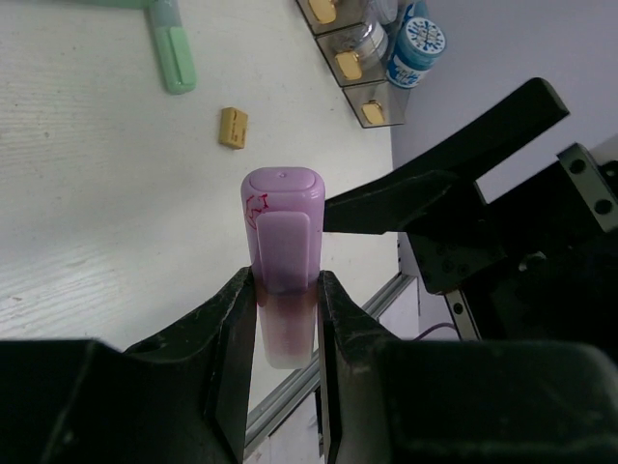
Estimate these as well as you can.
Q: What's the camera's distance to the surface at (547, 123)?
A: Roughly 0.151 m.
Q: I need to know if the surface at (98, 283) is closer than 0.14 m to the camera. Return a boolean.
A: False
